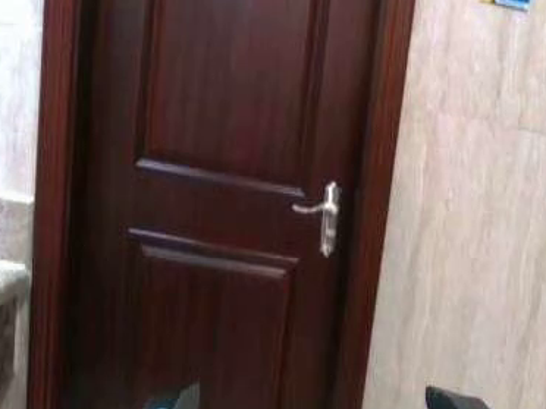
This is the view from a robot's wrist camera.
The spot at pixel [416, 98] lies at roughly 1143mm from the camera.
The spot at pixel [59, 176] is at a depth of 1107mm.
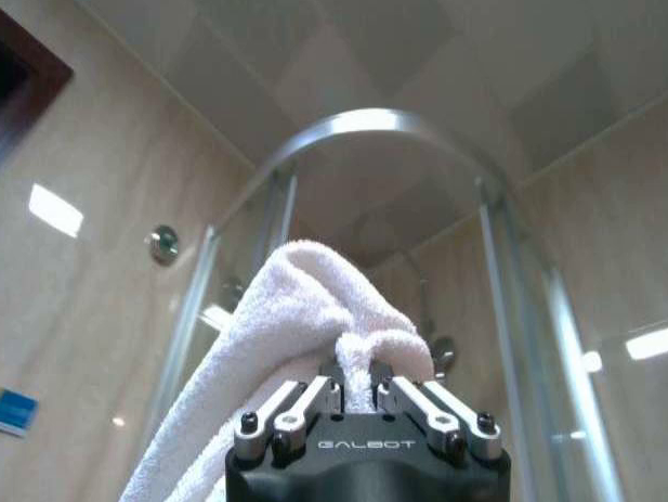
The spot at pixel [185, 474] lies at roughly 193mm from the camera.
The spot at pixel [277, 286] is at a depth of 231mm.
